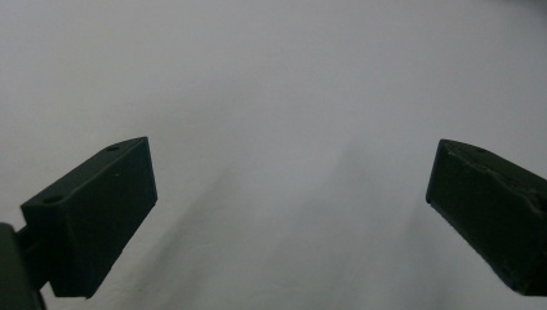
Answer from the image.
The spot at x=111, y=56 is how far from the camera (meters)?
That's 0.167 m.

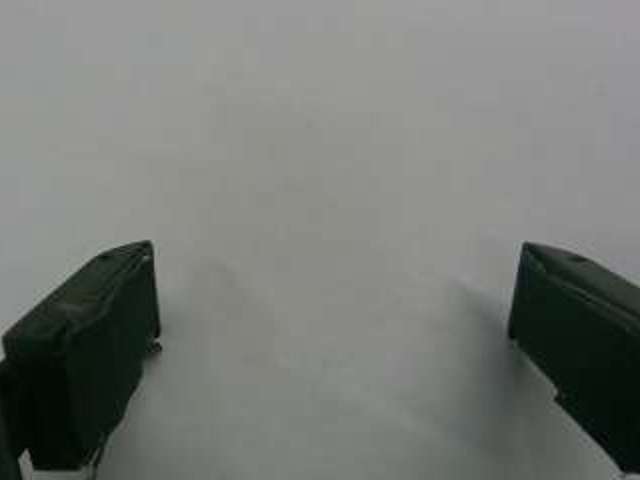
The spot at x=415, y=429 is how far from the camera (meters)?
That's 0.097 m.

